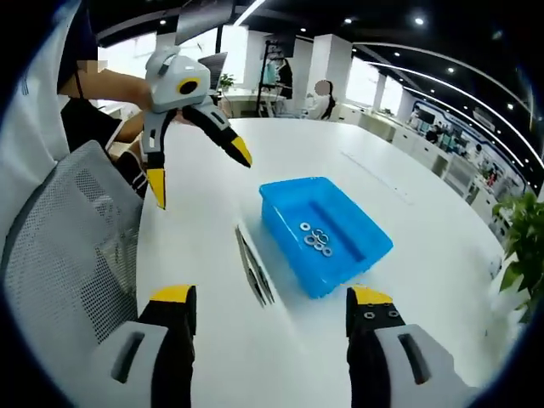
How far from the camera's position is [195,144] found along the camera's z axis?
1.598 feet

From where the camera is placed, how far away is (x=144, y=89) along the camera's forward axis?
0.146 m

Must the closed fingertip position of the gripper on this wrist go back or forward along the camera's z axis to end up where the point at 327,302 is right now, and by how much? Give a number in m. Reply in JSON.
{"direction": "forward", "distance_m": 0.057}

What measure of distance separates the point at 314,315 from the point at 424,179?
29.31 inches

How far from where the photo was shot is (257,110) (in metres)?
2.034

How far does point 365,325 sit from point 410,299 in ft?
0.593

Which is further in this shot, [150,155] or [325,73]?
[325,73]

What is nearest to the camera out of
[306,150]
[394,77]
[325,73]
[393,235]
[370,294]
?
[370,294]

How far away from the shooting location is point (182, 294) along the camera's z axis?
0.384ft

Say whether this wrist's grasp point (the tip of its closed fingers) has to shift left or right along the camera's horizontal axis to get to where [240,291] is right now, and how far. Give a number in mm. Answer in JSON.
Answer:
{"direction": "left", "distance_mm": 41}

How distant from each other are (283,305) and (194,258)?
12.3 cm

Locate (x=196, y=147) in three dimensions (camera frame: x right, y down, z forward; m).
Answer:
(-0.223, -0.177, 0.469)

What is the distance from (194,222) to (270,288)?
14.9cm

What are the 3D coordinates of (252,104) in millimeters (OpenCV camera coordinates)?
(-289, -1455, 2223)

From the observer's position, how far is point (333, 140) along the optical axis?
0.667 metres

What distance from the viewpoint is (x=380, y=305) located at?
9.9cm

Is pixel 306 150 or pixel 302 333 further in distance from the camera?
pixel 306 150

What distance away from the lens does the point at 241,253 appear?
0.223 meters

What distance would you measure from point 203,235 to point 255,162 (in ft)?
0.796

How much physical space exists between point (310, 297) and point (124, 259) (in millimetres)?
273

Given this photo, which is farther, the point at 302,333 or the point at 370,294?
the point at 302,333

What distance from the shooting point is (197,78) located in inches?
6.22

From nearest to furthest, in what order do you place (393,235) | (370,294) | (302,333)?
(370,294)
(302,333)
(393,235)

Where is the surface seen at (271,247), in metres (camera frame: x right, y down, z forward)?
(-0.002, 0.053, 0.236)

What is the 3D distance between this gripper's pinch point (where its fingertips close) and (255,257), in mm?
99

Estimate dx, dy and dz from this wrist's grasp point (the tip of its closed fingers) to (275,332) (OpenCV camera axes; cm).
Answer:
(-0.2, 6.4, 2.5)

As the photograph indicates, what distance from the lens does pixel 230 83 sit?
2.470 m
